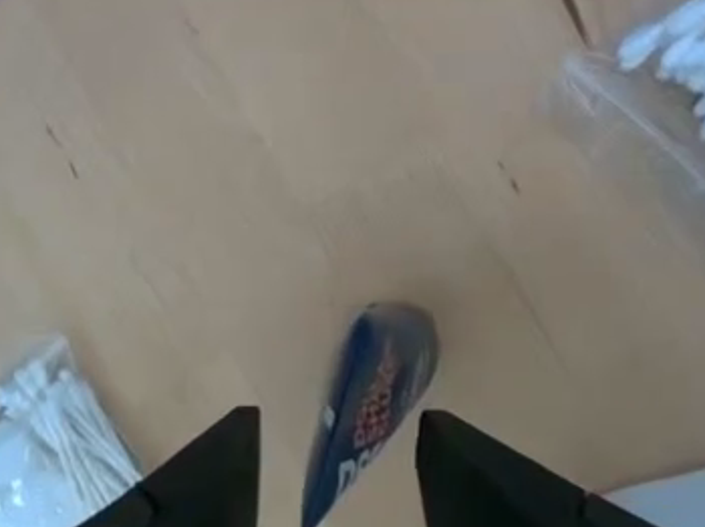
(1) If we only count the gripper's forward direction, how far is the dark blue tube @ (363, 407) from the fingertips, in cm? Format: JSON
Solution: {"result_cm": 1.6}
